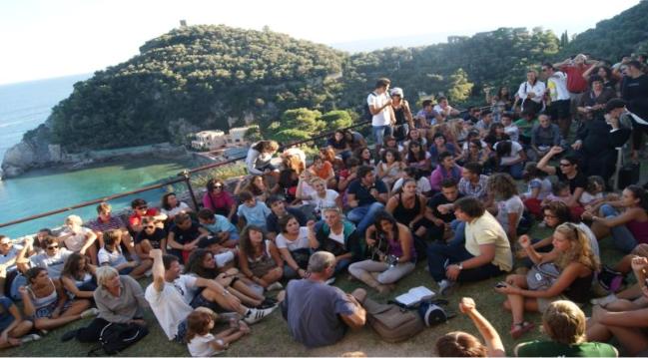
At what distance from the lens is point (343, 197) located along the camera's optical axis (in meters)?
6.90

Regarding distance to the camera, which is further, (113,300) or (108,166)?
(108,166)

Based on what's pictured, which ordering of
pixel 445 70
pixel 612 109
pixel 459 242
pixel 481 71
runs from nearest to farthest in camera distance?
pixel 459 242
pixel 612 109
pixel 481 71
pixel 445 70

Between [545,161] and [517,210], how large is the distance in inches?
57.9

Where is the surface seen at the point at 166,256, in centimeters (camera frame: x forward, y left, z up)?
(469, 168, -83)

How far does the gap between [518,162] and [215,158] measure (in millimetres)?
53587

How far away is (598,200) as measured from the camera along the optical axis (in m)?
5.01

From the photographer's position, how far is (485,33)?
71.4 metres

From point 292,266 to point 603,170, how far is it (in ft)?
14.6

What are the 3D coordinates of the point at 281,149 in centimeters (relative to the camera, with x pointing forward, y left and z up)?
(878, 86, 60)

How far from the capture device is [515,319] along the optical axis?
3.78m

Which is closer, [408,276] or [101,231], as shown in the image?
[408,276]

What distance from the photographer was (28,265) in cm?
584

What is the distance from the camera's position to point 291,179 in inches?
295

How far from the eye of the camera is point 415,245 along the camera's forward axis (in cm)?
523

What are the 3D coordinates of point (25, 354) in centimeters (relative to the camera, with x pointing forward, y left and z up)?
(499, 339, -200)

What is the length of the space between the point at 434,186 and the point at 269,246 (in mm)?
2655

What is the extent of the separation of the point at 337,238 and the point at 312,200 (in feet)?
5.02

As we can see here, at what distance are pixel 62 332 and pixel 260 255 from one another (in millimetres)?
2537

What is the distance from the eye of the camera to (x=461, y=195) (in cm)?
590

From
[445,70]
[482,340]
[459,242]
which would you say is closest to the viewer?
[482,340]

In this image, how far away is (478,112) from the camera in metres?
9.64

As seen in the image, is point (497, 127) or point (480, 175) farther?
point (497, 127)
